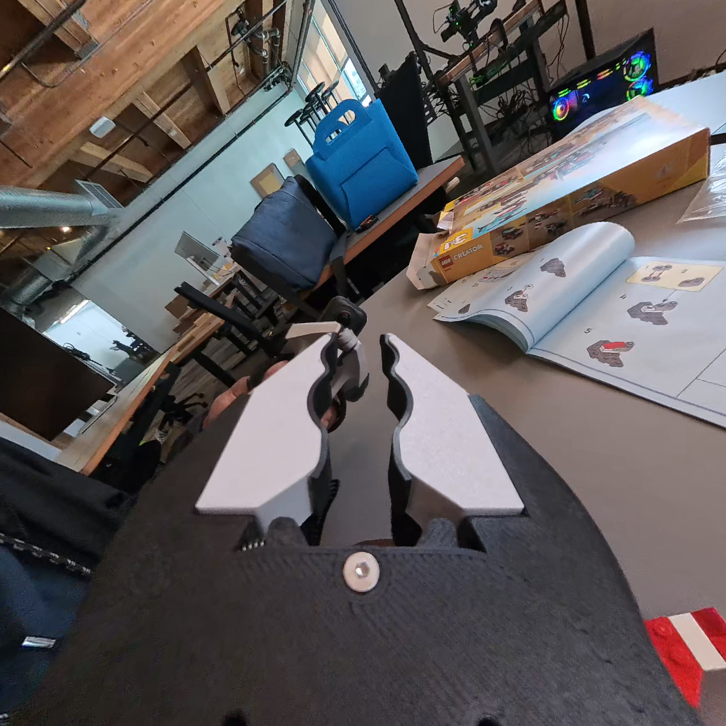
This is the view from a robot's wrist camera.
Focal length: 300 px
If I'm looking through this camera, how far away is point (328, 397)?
~10.9 cm

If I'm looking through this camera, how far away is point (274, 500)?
~6.5 cm

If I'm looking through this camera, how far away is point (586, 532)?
~6.1 cm

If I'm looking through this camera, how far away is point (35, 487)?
~26.6 cm

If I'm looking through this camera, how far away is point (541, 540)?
~6.0 cm

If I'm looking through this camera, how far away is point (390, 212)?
~99.2 cm

